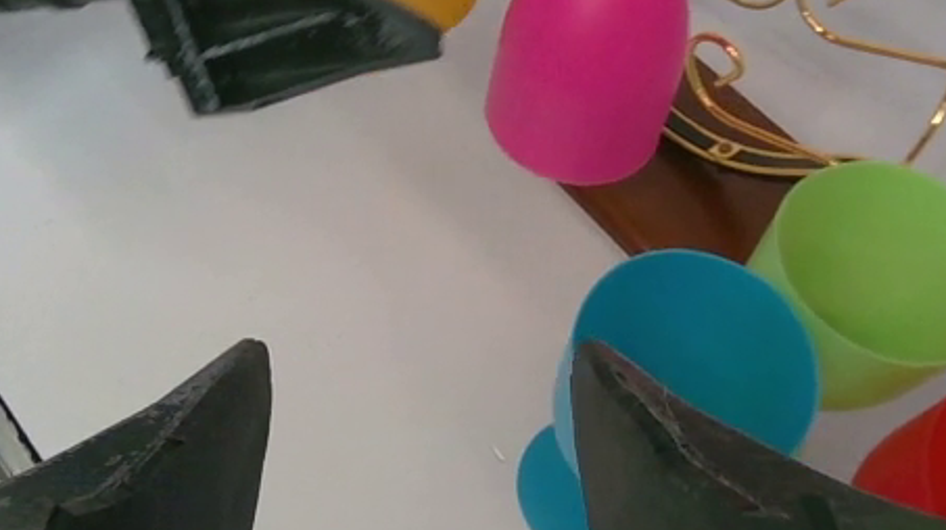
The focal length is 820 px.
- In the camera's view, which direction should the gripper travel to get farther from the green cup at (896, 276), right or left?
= left
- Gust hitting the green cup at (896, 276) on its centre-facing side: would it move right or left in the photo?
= right
